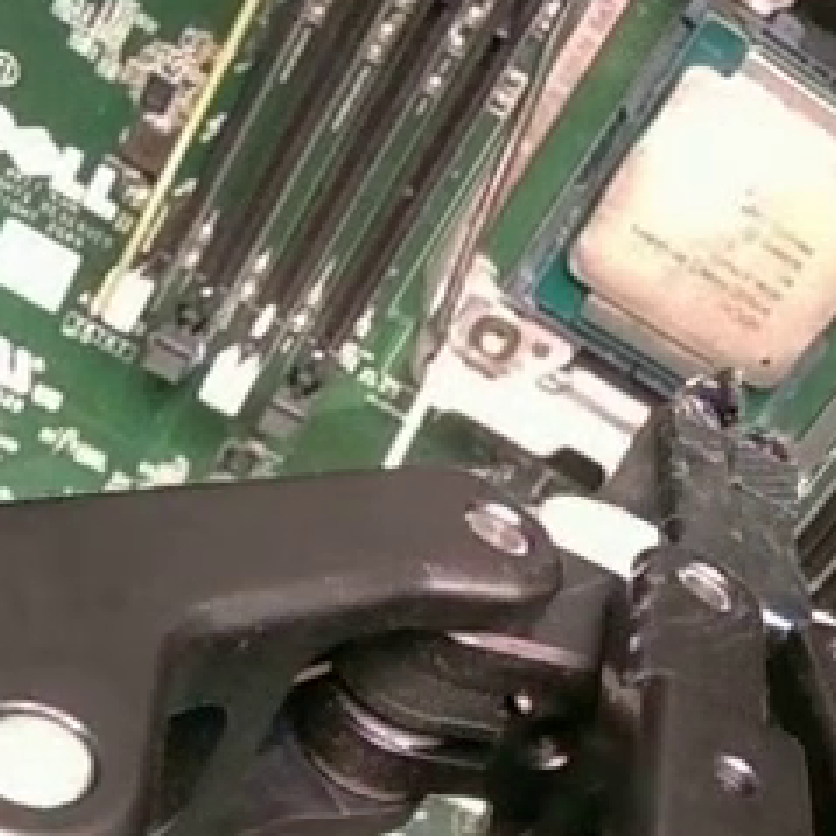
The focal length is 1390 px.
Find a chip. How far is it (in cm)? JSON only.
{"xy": [736, 229], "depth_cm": 21.9}
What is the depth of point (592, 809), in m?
0.099
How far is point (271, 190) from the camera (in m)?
0.221
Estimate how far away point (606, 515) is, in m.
0.142
